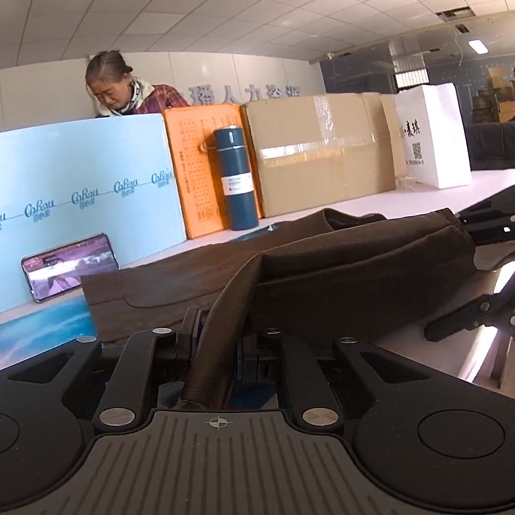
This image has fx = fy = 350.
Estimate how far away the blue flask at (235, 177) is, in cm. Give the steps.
Physical size ~ 6.7 cm
Opposite edges: (222, 180), (252, 175)
Size in the image = sqrt((252 - 222)**2 + (180 - 175)**2) = 30 px
Distance from the camera = focal length * physical size / size in the image = 350 * 6.7 / 30 = 78.2 cm
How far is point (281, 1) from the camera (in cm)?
337.0
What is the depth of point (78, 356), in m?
0.083
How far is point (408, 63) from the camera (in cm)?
478.2
